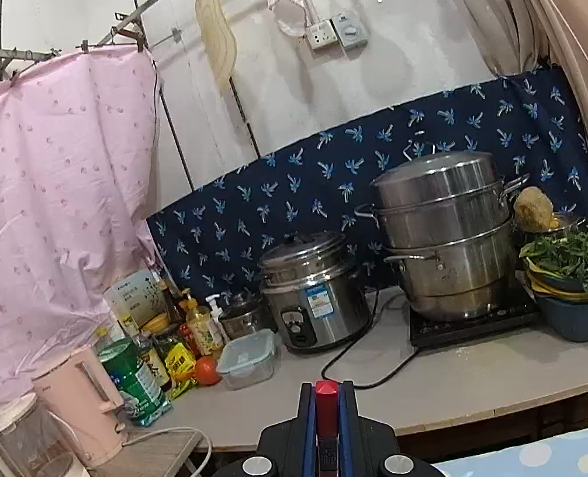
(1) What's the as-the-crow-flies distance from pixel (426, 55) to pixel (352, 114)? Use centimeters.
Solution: 31.5 cm
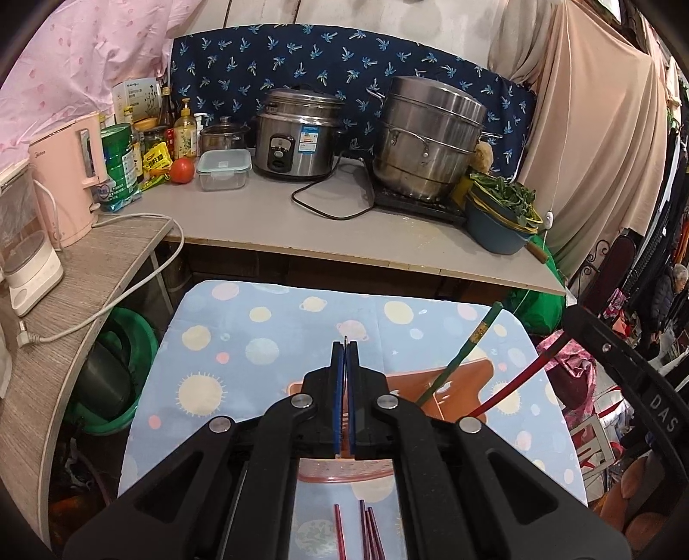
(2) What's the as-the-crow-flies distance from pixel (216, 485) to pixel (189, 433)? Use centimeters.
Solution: 28.2 cm
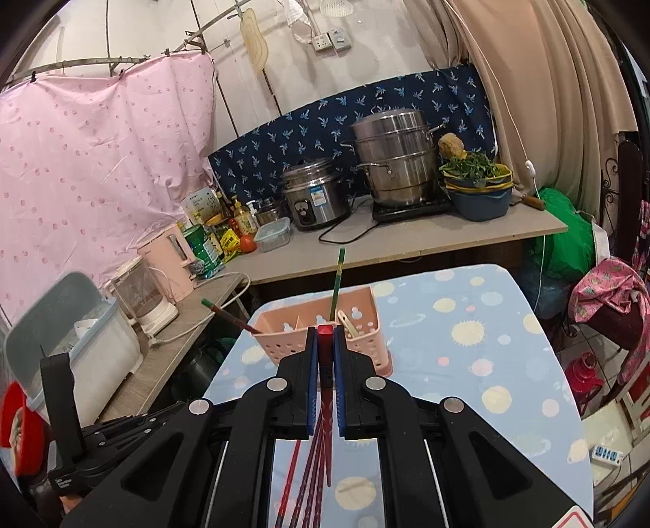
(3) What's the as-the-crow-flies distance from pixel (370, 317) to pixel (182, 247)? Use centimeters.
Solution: 70.2 cm
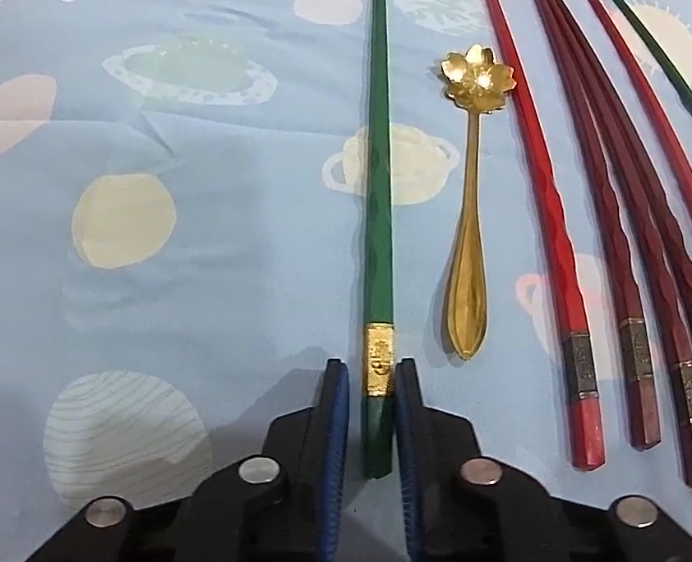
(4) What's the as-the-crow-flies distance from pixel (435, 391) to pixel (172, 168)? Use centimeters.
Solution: 10.6 cm
